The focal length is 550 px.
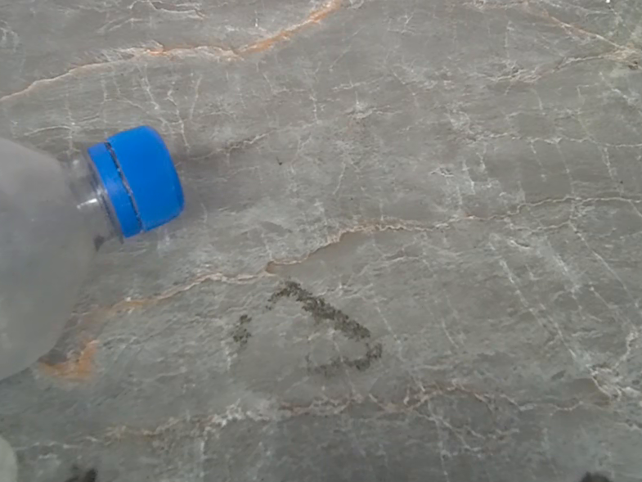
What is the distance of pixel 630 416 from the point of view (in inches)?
6.85

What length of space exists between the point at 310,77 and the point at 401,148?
5.8 centimetres

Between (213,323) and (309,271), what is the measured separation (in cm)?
3.7

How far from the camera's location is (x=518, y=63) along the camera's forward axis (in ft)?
0.878

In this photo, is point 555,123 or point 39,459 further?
point 555,123

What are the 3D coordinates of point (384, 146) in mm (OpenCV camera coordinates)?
(28, -39, 235)

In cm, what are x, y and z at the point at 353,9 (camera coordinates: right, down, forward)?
(1.8, -11.8, 28.8)

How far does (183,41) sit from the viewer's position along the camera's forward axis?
271 millimetres

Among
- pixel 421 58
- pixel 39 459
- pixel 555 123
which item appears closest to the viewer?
pixel 39 459

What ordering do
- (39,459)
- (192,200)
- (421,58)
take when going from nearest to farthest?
1. (39,459)
2. (192,200)
3. (421,58)

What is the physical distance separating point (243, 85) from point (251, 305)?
0.109m

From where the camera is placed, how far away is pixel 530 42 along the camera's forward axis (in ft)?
0.907

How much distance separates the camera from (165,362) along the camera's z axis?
0.593 ft

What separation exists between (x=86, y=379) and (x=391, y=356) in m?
0.097

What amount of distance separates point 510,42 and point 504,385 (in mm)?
175

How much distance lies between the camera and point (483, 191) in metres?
0.221

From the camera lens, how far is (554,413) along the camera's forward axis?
0.571 feet

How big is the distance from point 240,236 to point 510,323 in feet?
0.330

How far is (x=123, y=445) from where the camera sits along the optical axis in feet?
0.549

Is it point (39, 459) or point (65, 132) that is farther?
point (65, 132)

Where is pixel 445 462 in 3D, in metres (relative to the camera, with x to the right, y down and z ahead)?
(0.037, 0.060, 0.166)

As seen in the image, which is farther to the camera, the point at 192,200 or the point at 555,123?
the point at 555,123

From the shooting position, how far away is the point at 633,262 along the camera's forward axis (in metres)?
0.204
